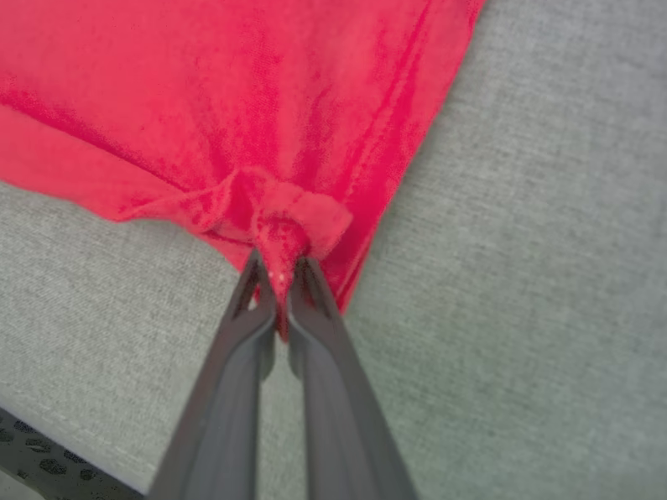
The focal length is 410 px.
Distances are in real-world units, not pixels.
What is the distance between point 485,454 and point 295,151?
0.098 meters

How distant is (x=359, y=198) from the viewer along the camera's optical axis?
0.118 metres

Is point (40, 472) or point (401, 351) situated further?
point (40, 472)

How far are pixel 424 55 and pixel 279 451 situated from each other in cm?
12.4

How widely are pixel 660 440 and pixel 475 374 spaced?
49 mm

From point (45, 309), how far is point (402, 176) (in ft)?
0.408

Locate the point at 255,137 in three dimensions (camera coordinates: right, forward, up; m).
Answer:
(-0.023, 0.119, 0.034)

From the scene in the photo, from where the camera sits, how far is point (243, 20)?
123 millimetres

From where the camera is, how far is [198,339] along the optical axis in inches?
4.84

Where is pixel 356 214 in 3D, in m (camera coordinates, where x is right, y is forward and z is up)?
(0.006, 0.118, 0.010)

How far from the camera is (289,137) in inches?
4.63

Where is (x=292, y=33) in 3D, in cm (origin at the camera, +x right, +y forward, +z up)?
(-1.3, 12.2, 6.6)

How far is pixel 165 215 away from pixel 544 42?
0.123 meters

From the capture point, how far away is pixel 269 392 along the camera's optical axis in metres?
0.122

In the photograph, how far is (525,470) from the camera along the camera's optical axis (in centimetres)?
11.7

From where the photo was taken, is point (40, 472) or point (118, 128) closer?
point (118, 128)

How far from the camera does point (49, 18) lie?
125mm

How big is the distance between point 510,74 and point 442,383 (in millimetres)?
92

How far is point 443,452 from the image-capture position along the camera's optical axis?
118 mm

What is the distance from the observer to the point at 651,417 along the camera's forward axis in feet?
0.382
